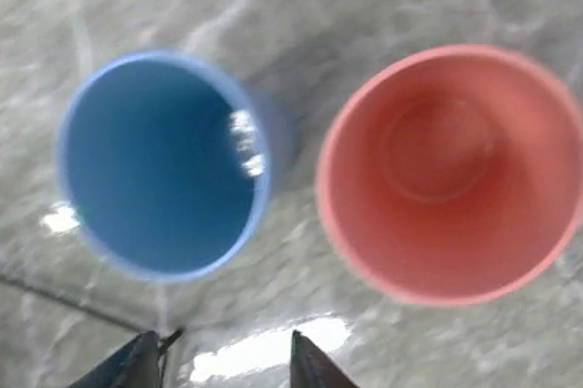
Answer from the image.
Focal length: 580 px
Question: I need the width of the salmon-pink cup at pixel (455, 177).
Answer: About 8.8 cm across.

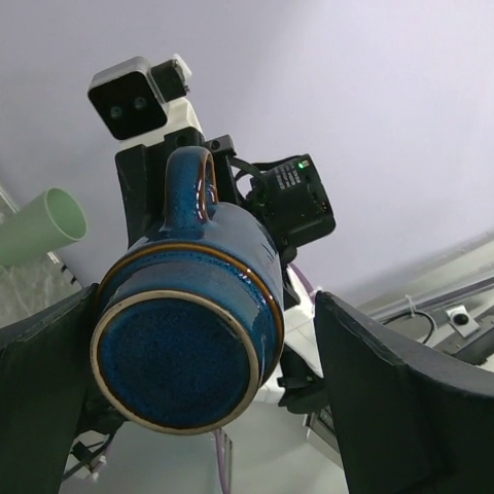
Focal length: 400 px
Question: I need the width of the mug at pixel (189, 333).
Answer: About 5.9 cm across.

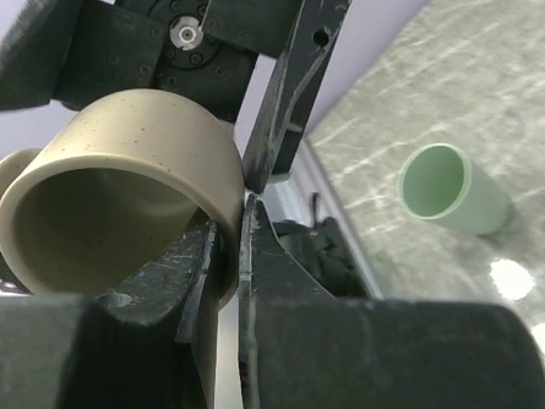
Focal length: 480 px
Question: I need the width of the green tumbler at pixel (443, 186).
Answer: About 6.6 cm across.

